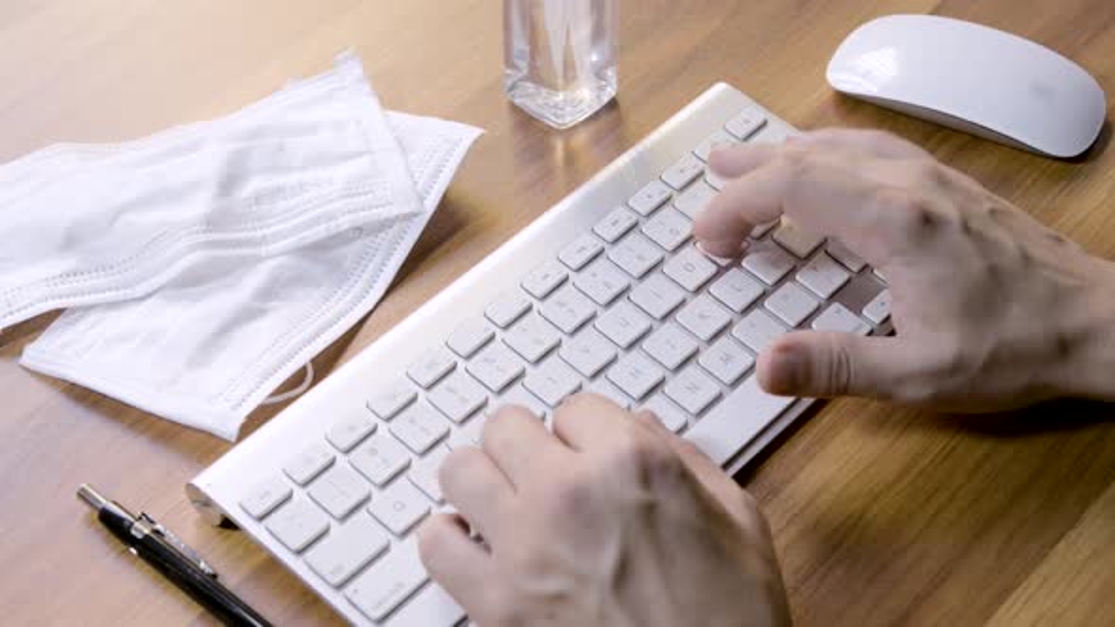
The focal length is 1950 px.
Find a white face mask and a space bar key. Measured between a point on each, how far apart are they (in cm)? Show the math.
White face mask: at (231, 261), depth ≈ 78.9 cm
Space bar key: at (737, 420), depth ≈ 72.6 cm
Difference across the image ≈ 20.8 cm
Depth difference = 78.9 - 72.6 = 6.3 cm
Distance = √(difference across the image² + depth difference²) = √(20.8² + 6.3²) = 21.7 cm
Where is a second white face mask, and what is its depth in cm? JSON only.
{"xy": [248, 306], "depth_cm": 77.8}
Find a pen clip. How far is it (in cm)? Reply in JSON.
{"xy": [178, 544], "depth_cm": 71.1}
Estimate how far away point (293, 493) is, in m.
0.708
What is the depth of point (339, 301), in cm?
78.1
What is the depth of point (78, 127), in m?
0.848
